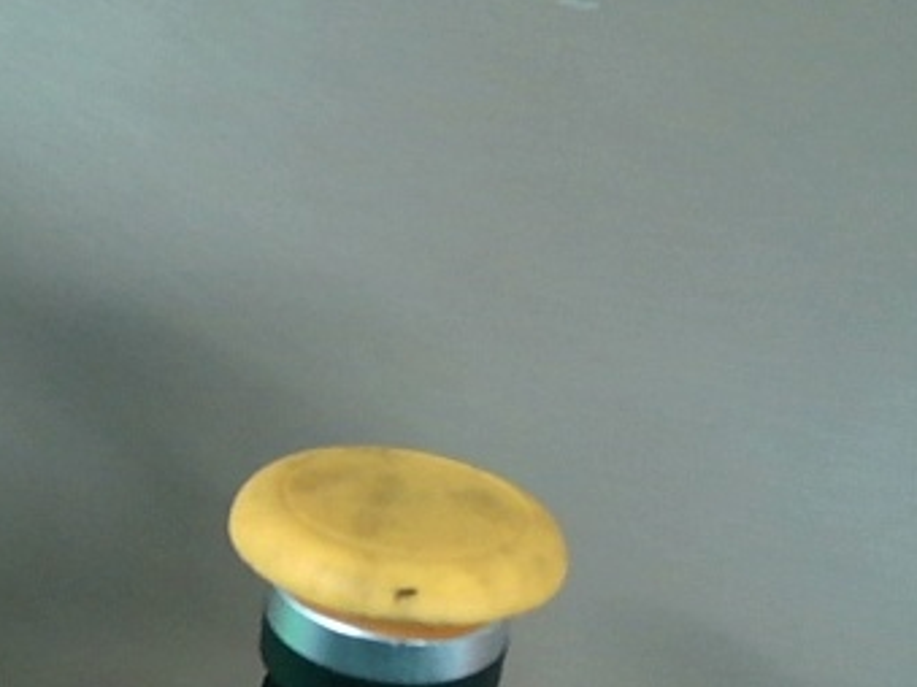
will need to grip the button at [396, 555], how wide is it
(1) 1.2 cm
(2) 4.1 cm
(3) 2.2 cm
2
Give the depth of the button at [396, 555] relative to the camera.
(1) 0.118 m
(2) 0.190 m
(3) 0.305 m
1
